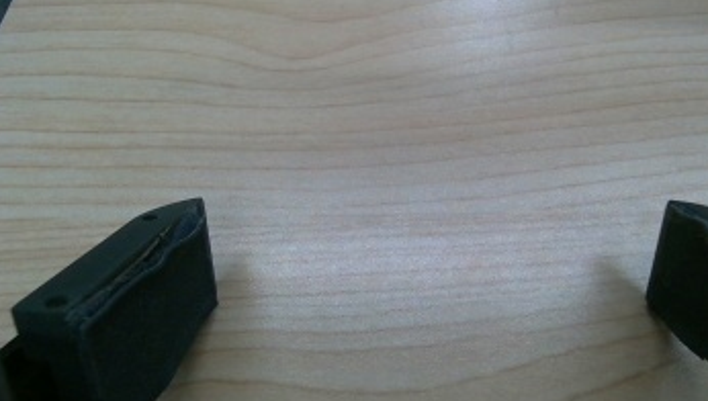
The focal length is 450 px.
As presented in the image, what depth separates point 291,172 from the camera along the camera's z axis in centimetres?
11.0

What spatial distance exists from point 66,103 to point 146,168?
0.033 meters

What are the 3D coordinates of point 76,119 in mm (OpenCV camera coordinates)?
(-72, -21, 121)

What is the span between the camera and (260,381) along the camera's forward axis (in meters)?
0.090

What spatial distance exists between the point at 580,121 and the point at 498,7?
0.044 m

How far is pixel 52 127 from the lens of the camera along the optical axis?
0.395 ft

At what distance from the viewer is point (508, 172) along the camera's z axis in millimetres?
107

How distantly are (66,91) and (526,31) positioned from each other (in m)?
0.129

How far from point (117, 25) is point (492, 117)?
0.363 ft

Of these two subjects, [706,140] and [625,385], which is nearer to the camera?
[625,385]

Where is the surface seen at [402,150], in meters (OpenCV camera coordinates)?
(0.012, -0.012, 0.111)

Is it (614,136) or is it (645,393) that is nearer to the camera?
(645,393)

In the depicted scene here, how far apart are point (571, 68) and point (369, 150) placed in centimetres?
6.1

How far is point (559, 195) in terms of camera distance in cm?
10.3

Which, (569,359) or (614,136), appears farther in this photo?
(614,136)

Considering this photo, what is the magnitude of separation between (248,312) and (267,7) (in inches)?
3.55

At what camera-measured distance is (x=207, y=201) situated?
10.8cm

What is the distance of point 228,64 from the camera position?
126 mm

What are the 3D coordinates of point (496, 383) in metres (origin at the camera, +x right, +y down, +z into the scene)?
(0.029, 0.037, 0.086)

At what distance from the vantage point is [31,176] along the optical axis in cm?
11.4

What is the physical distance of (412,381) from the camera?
0.088m
